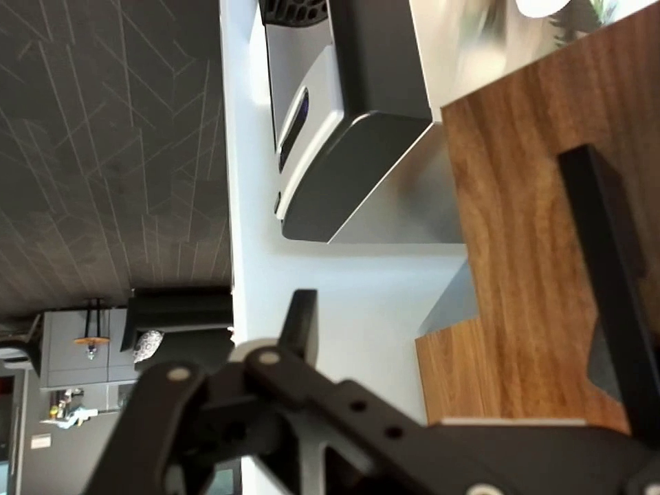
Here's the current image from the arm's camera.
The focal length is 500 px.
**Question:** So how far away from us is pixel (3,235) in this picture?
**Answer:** 375.4 centimeters.

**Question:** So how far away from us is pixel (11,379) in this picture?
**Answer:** 688.4 centimeters.

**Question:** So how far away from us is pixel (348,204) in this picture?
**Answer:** 69.4 centimeters.

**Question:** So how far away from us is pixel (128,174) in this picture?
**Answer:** 313.1 centimeters.

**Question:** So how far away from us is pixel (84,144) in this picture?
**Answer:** 278.3 centimeters.

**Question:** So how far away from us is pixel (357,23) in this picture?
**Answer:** 52.2 centimeters.

